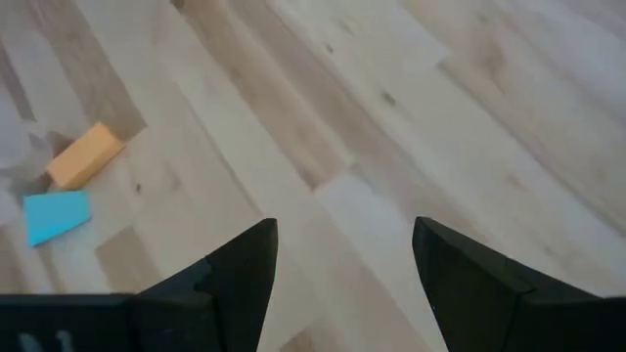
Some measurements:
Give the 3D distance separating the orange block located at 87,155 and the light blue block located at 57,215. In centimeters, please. 5.5
